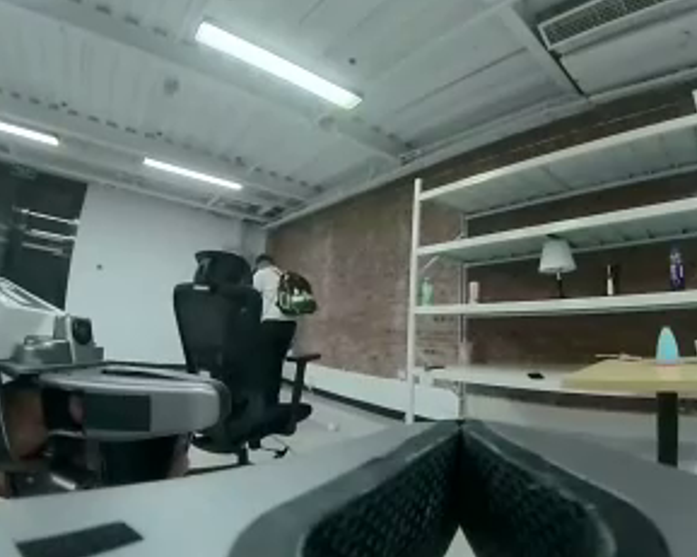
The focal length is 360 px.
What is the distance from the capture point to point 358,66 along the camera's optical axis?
2.671 metres

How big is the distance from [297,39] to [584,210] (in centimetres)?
244.4

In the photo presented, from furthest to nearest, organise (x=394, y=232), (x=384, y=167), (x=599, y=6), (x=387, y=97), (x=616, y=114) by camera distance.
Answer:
(x=384, y=167) > (x=394, y=232) > (x=387, y=97) > (x=616, y=114) > (x=599, y=6)

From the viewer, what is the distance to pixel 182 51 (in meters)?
2.653

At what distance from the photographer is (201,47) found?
270.0 cm

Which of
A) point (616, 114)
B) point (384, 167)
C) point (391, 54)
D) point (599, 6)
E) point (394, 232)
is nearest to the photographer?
point (599, 6)

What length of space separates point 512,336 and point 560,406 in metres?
0.628

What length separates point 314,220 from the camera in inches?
212.50

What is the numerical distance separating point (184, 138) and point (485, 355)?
4.158 metres

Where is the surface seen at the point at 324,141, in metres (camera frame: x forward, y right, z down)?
(4.082, -0.321, -1.548)

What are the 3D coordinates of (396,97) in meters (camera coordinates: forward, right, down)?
(3.055, 0.370, -1.627)

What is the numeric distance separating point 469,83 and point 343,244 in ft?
8.349

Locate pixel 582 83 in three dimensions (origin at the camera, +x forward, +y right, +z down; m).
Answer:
(1.911, 1.523, -1.348)

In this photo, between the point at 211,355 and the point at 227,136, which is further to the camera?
the point at 227,136

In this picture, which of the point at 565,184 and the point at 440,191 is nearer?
the point at 565,184

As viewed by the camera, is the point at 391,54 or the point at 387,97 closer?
the point at 391,54

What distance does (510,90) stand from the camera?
8.585ft

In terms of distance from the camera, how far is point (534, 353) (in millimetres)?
2354

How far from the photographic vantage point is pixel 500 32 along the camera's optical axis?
6.613ft

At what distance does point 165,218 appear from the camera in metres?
5.968

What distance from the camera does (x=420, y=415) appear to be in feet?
10.365

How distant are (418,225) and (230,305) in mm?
1525

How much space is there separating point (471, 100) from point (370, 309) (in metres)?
2.390
